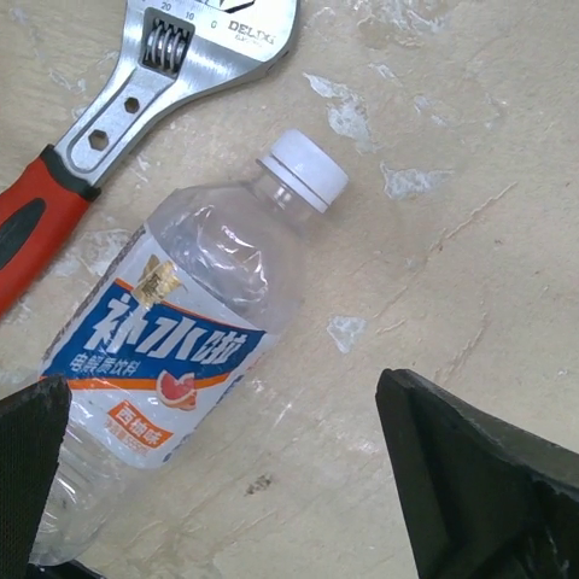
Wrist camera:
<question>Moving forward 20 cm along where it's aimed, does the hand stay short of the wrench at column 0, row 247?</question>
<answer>Nope</answer>
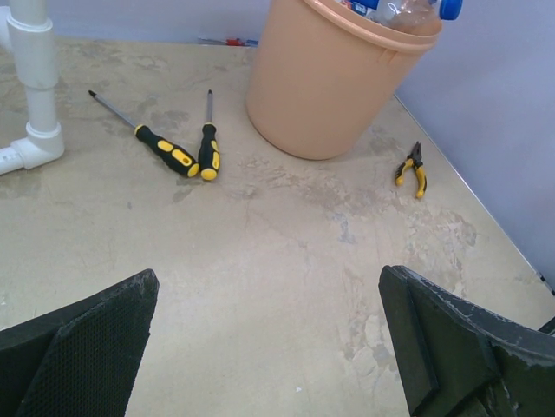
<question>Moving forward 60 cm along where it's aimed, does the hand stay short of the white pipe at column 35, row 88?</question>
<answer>Nope</answer>
